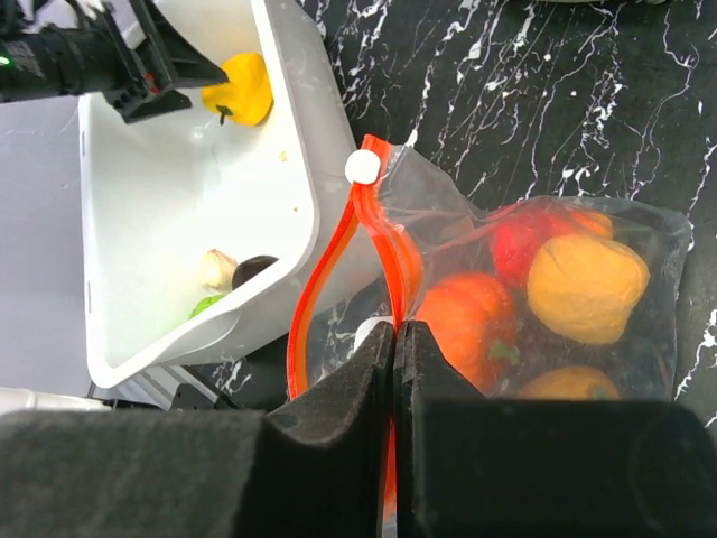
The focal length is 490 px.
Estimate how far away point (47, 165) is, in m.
0.62
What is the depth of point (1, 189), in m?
0.59
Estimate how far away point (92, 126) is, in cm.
56.5
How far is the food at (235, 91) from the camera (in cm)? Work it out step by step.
Real span ≈ 7.9 cm
Endpoints: (228, 60), (243, 124)
Span in the image = sqrt((243 - 228)^2 + (124 - 60)^2) = 66 px
Depth = focal length * real span / span in the image = 490 * 7.9 / 66 = 58.7 cm
